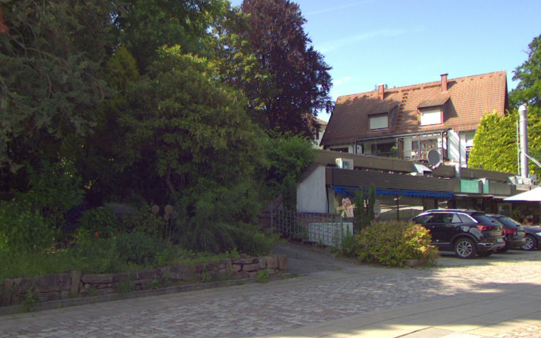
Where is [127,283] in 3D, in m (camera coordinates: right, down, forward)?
(-2.30, 1.77, 7.89)

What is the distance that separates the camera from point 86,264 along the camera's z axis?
303 inches

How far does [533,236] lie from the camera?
21006mm

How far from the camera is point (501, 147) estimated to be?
44.3 meters

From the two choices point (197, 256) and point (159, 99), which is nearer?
point (197, 256)

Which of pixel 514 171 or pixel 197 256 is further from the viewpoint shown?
pixel 514 171

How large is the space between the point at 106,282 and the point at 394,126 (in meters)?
52.2

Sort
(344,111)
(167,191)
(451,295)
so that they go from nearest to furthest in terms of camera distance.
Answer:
(451,295) < (167,191) < (344,111)

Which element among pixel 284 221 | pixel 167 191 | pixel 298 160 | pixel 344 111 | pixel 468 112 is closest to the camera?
pixel 167 191

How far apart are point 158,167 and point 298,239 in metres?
6.37

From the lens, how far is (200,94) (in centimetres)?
1077

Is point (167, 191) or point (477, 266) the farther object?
point (477, 266)

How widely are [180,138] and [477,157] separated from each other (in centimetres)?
3968

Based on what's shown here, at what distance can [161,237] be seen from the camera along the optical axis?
10772 millimetres

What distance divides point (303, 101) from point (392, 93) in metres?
15.4

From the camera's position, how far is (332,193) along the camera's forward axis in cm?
2168

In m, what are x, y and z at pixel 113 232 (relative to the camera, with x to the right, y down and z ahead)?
(-3.08, 1.20, 9.66)

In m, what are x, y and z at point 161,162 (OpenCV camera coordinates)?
(-2.25, -0.13, 10.31)

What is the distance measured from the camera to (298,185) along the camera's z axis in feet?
57.9

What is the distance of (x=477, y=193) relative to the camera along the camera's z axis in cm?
2794

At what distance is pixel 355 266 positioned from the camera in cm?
1291

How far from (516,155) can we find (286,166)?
105 ft

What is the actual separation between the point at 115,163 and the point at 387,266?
23.4ft
